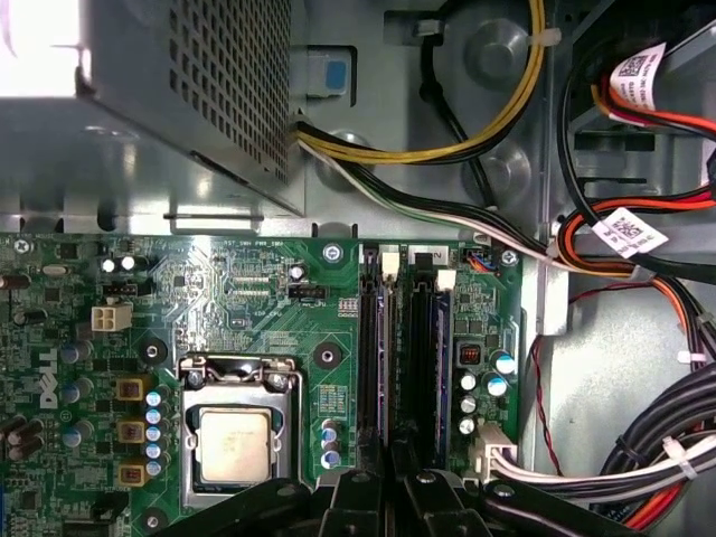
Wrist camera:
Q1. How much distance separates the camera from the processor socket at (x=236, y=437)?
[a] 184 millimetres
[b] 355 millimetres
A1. a

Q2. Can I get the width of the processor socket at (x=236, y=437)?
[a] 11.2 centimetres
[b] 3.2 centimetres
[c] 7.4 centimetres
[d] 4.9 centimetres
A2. b

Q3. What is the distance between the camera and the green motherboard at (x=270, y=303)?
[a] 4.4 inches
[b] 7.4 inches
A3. b

